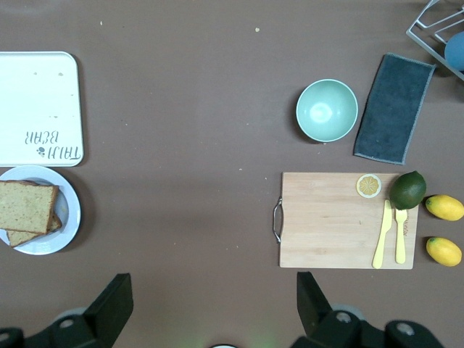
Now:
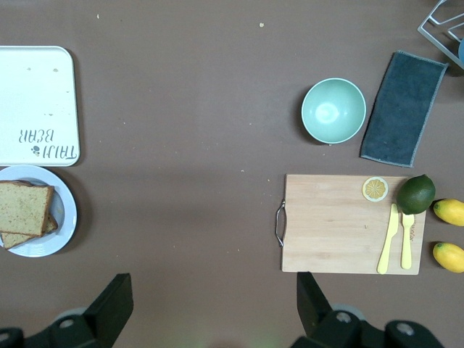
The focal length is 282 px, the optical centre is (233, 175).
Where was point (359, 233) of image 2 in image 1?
[354, 229]
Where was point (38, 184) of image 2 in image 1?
[43, 184]
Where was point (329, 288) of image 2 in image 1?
[326, 284]
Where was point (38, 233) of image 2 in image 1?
[43, 231]
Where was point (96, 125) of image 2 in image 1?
[99, 126]
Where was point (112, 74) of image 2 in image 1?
[114, 77]
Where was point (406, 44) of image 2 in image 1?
[395, 47]
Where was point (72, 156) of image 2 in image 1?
[76, 157]
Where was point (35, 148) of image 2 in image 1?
[40, 149]
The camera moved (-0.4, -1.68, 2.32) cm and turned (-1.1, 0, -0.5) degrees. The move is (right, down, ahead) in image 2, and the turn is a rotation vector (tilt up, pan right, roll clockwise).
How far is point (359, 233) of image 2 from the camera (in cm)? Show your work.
Same point in image 1: (354, 229)
Lens distortion: small
Without the rotation = (354, 229) rotated by (1.1, 0, 0.5) degrees = (353, 224)
Shift in y = 224 − 233 = -9 px, too small to triangulate
Estimated depth ≈ 65.4 cm
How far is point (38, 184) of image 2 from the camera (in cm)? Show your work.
Same point in image 1: (43, 184)
Lens distortion: small
Without the rotation = (43, 184) rotated by (1.1, 0, 0.5) degrees = (43, 177)
Shift in y = 177 − 184 = -7 px, too small to triangulate
Estimated depth ≈ 64.2 cm
